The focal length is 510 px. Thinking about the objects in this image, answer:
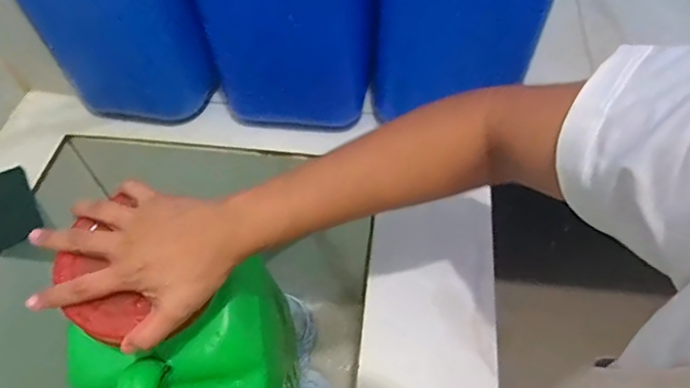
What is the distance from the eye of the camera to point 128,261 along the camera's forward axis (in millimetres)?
382

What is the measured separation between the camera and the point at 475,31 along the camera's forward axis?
0.481 metres

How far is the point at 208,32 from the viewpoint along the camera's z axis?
1.788 ft

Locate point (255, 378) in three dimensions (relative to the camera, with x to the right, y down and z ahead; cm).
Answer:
(-7.8, 16.2, 45.3)

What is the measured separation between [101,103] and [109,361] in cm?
33.9

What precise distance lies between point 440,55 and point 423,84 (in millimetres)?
40

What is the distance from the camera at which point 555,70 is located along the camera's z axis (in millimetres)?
634

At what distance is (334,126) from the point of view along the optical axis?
0.617 meters

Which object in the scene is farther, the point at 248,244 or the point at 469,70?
the point at 469,70

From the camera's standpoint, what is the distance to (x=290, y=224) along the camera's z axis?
14.49 inches

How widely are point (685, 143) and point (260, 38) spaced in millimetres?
428

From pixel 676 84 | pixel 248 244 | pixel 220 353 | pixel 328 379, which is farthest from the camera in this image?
pixel 328 379

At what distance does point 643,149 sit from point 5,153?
69.3 centimetres

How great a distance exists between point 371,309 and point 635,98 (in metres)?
0.332

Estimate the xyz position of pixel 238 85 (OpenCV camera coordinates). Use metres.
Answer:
(-0.122, -0.126, 0.589)

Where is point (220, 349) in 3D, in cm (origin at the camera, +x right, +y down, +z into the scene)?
(-10.5, 13.1, 43.4)

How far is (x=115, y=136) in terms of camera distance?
0.651 metres

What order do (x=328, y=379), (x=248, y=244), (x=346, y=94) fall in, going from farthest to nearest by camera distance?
(x=328, y=379) > (x=346, y=94) > (x=248, y=244)

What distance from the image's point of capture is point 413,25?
497mm

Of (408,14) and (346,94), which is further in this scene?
(346,94)

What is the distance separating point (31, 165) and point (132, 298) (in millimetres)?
347

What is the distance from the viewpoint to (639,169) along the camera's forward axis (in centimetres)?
22.8

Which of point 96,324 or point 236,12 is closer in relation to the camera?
point 96,324
